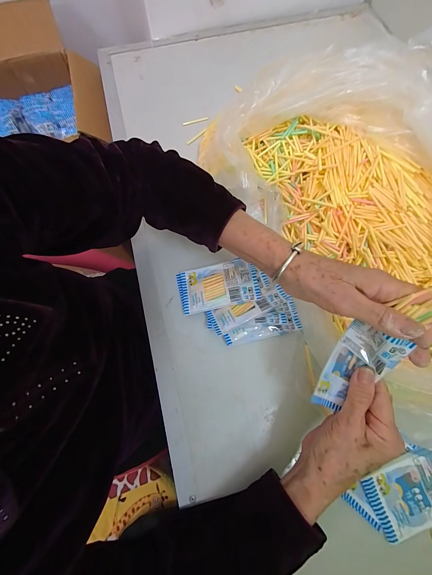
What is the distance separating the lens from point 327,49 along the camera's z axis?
0.368 meters

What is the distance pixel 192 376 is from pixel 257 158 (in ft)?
1.143

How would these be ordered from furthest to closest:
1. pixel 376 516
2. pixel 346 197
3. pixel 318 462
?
pixel 346 197 → pixel 376 516 → pixel 318 462

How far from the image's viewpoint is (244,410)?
329 millimetres

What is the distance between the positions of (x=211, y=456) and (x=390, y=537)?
206 millimetres

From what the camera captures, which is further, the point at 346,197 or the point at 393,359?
the point at 346,197

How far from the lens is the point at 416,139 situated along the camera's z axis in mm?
376

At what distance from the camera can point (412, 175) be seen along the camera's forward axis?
1.216ft

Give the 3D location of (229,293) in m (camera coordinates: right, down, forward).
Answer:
(0.018, 0.009, 0.348)

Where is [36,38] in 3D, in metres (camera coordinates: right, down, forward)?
(-0.427, -0.593, 0.613)

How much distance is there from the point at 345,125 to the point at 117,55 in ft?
1.617

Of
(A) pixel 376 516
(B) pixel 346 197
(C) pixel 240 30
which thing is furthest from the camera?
(C) pixel 240 30

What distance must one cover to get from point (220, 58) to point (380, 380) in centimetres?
66.9

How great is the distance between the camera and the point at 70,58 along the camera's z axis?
1.837ft

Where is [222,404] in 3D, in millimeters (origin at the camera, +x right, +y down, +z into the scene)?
(9, 151, 331)

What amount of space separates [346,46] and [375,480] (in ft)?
1.872

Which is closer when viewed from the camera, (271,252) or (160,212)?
(271,252)

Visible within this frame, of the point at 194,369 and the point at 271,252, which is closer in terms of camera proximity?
the point at 271,252

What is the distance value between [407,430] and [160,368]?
0.994 ft

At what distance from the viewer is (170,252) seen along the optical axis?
402mm

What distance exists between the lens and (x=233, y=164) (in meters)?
0.343

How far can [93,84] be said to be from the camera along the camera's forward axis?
60.7 cm

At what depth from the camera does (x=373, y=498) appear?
294mm
